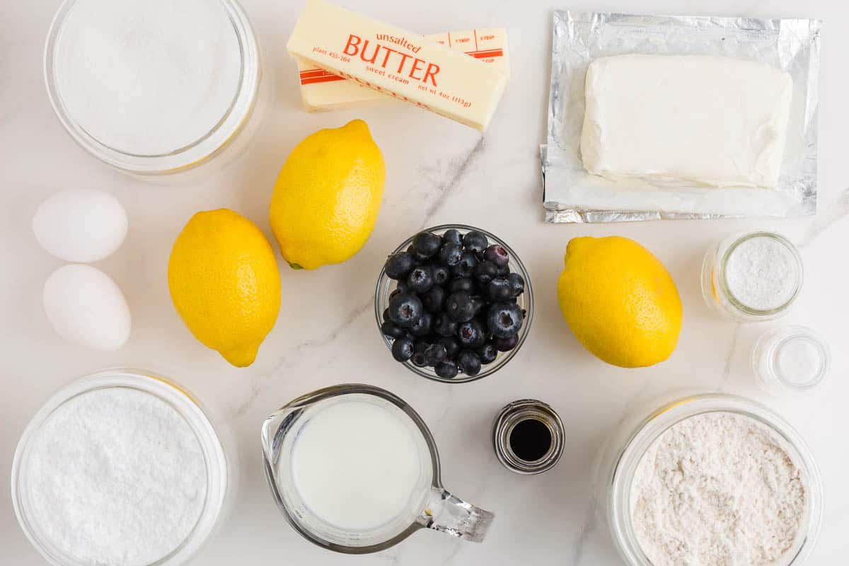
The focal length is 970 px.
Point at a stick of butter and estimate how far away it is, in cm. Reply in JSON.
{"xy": [356, 94], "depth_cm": 56.7}
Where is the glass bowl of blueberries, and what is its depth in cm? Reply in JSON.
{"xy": [454, 303], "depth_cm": 51.4}
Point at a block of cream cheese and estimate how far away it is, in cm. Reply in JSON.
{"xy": [686, 119], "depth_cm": 57.0}
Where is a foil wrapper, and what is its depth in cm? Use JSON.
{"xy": [675, 41], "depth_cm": 58.9}
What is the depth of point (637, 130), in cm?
56.9
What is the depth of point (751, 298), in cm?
56.6
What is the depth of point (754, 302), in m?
0.566
